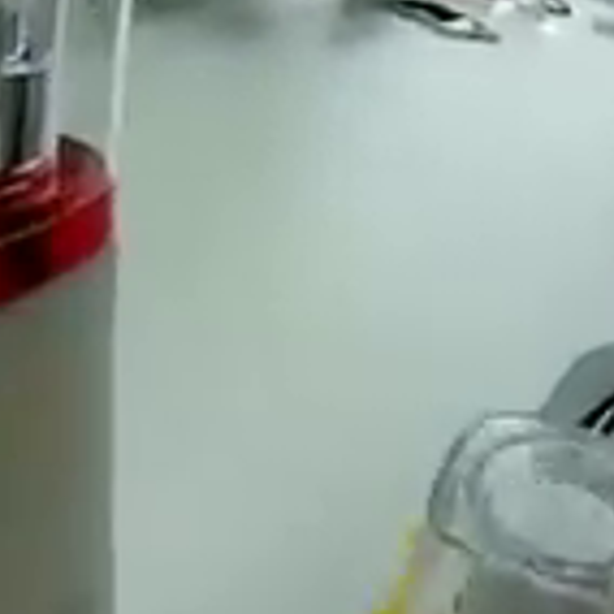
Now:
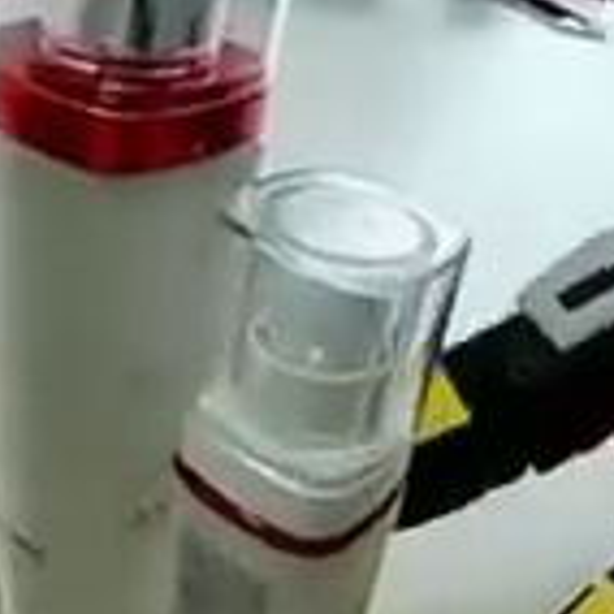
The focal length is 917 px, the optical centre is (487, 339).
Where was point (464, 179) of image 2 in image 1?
[362, 205]
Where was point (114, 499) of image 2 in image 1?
out of view
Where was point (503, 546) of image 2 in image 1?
hidden
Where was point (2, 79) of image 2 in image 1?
out of view
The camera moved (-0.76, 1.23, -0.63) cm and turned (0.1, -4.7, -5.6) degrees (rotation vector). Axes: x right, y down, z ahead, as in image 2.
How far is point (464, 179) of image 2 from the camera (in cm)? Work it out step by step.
In image 1: (362, 205)
Lens distortion: small
With the camera's turn undone = (362, 205) rotated by (-0.1, 4.7, 5.6) degrees = (451, 200)
Shift in y = 200 - 179 = 21 px
Pixels from centre = 200 - 339 = -139 px
Depth = (focal length * move down - pixels from centre * move ahead) / shift = (917 * 1.23 - (-139) * (-0.63)) / 21 = (1127.91 - 87.57) / 21 = 1040.34 / 21 = 49.5 cm
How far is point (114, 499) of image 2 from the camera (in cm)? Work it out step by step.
In image 1: out of view, so can't triangulate
Estimated depth ≈ 14.5 cm
